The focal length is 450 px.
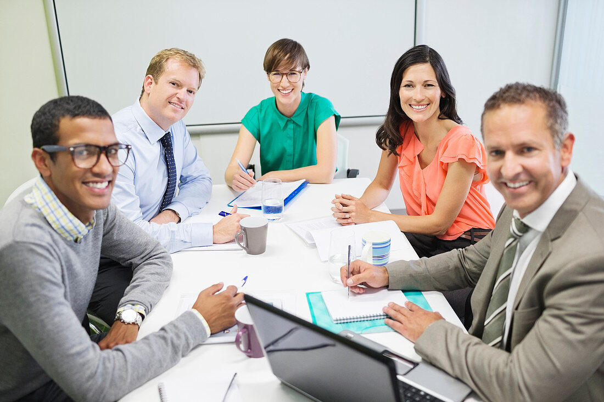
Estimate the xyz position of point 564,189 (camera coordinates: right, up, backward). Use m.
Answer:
(0.55, 0.02, -0.94)

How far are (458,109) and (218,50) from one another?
2.05m

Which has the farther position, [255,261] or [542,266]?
[255,261]

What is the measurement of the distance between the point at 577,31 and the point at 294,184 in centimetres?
281

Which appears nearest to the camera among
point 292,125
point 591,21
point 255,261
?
point 255,261

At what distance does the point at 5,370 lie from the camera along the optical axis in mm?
1016

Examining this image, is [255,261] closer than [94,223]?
No

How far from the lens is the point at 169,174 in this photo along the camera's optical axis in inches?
81.4

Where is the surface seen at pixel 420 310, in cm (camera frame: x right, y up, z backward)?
(30, -27, -114)

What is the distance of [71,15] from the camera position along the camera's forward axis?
3.40 meters

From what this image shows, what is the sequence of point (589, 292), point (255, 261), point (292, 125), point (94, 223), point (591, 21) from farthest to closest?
point (591, 21), point (292, 125), point (255, 261), point (94, 223), point (589, 292)

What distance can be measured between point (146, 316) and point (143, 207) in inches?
33.3

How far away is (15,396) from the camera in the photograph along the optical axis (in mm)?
1042

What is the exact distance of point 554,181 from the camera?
94 cm

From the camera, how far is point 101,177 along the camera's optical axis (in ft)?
3.50

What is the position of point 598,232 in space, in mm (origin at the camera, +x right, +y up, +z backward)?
(567, -61, -871)

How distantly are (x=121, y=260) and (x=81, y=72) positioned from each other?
104 inches

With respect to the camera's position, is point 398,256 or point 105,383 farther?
point 398,256

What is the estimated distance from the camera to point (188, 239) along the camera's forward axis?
1.65 metres

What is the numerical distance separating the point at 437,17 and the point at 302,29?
1081 millimetres

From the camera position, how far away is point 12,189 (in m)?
3.27

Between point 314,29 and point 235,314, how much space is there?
297cm

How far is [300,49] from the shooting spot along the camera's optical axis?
250 cm
